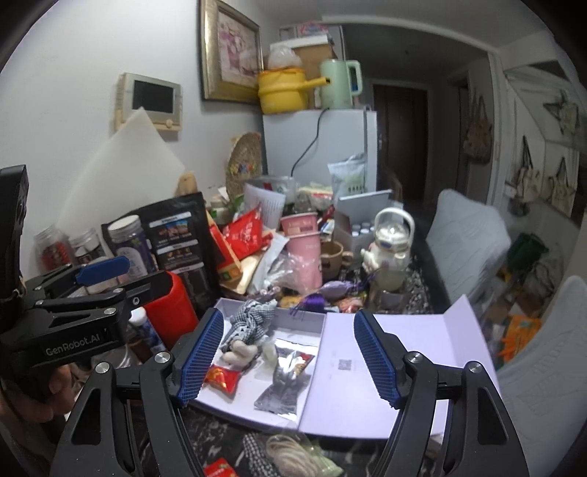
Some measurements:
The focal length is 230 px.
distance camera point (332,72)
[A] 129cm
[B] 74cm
[B]
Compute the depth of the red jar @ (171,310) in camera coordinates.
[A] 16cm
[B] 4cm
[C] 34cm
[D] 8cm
[C]
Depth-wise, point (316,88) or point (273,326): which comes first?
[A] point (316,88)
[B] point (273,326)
[B]
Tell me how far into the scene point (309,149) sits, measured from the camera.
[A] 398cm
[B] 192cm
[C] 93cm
[C]
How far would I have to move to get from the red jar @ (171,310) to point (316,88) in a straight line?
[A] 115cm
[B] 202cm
[A]
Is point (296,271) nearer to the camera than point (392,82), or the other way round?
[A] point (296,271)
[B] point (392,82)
[A]
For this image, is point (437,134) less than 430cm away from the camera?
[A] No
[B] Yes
[B]
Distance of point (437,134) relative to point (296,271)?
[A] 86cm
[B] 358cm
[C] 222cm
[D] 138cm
[B]
